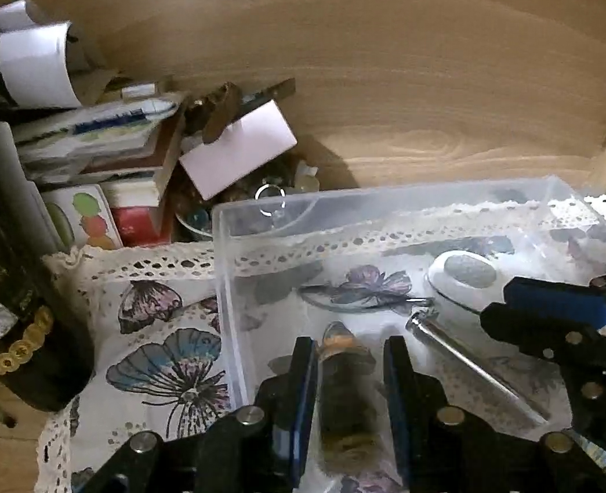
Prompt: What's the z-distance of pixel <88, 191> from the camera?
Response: 17.0 centimeters

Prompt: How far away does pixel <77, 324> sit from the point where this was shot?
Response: 19.5 centimeters

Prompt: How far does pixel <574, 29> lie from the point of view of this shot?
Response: 24.2 centimeters

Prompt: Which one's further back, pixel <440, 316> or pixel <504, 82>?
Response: pixel <504, 82>

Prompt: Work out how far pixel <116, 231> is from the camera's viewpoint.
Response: 19.3 centimeters

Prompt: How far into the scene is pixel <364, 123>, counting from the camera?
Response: 30.2 centimeters

